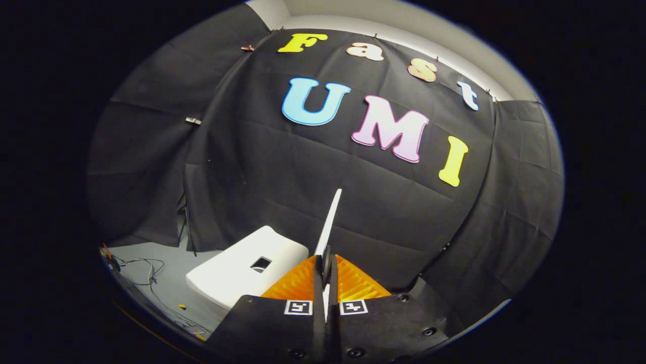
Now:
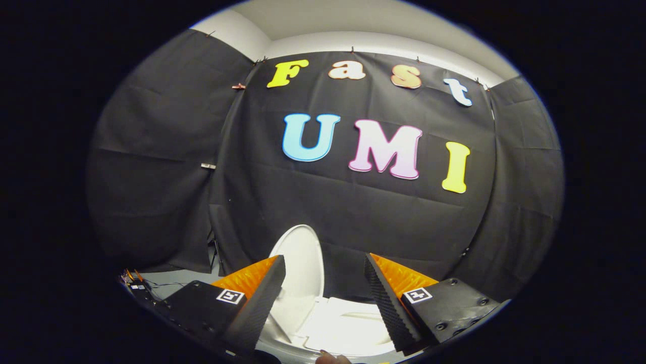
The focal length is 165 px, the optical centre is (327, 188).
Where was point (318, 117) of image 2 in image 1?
[327, 85]
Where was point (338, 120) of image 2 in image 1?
[348, 91]
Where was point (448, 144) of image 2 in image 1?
[450, 138]
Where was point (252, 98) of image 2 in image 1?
[258, 60]
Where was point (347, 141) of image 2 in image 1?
[354, 114]
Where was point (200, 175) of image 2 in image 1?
[183, 129]
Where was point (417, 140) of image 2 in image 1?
[423, 127]
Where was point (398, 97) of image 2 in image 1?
[412, 85]
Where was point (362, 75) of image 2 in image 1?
[380, 58]
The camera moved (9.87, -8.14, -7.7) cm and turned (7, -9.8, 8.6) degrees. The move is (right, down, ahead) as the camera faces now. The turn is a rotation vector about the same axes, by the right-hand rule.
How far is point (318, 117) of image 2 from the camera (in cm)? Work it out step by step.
Match in image 1: (327, 85)
Lens distortion: too large to triangulate
Estimated depth ≈ 90.0 cm
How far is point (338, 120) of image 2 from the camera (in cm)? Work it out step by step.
Match in image 1: (348, 91)
Lens distortion: too large to triangulate
Estimated depth ≈ 87.1 cm
